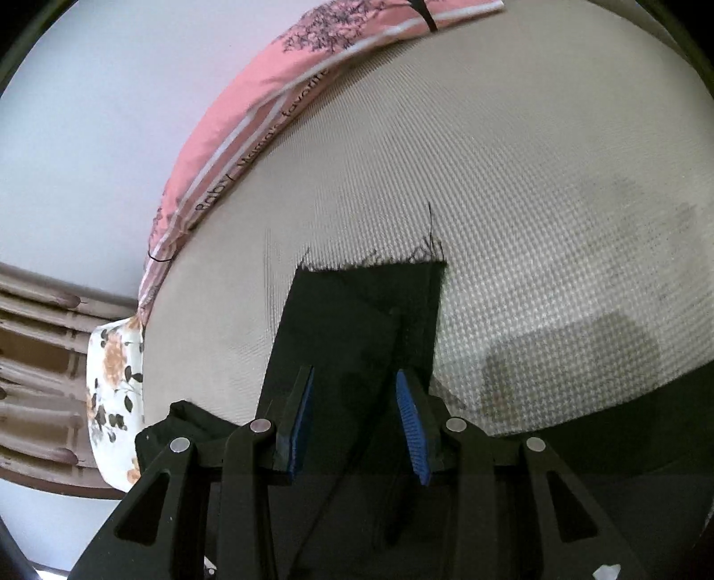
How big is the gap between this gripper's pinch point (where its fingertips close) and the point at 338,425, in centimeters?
3.9

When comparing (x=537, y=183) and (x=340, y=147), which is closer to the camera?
(x=537, y=183)

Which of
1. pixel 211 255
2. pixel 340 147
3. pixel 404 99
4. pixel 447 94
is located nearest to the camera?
pixel 447 94

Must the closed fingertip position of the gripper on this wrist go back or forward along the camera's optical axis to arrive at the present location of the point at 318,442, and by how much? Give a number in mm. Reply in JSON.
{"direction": "forward", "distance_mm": 22}

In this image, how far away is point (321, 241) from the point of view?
7.82 inches

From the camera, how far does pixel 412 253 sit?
148 millimetres

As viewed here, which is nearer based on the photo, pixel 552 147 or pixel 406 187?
pixel 552 147

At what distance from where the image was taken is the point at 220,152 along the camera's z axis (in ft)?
0.870

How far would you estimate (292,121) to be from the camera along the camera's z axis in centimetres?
26.8

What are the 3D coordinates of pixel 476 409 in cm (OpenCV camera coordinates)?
(5.3, 4.7, 10.6)

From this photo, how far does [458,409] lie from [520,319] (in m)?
0.048

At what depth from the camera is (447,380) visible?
0.384 feet

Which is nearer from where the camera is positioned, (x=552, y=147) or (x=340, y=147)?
(x=552, y=147)

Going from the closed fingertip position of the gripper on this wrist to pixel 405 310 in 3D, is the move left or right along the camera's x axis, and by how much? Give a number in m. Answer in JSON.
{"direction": "right", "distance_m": 0.025}

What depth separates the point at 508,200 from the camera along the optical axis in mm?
119

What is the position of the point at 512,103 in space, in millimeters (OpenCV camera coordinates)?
(101, -128, 119)

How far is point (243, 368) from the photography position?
0.234 metres

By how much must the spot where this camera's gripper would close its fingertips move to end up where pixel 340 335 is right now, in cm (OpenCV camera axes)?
(-1.0, -1.7, 3.1)

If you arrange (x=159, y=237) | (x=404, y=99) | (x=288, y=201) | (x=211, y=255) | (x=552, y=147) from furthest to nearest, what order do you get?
(x=159, y=237)
(x=211, y=255)
(x=288, y=201)
(x=404, y=99)
(x=552, y=147)

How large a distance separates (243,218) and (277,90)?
0.152 metres

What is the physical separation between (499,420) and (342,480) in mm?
94

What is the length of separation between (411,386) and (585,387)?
74 millimetres

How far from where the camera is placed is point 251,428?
7.6 cm

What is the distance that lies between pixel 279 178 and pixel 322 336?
0.185 m

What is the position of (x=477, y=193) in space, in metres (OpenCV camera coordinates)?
(0.066, -0.059, 0.131)

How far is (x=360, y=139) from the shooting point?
7.67 inches

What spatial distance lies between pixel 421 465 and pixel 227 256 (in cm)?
30.6
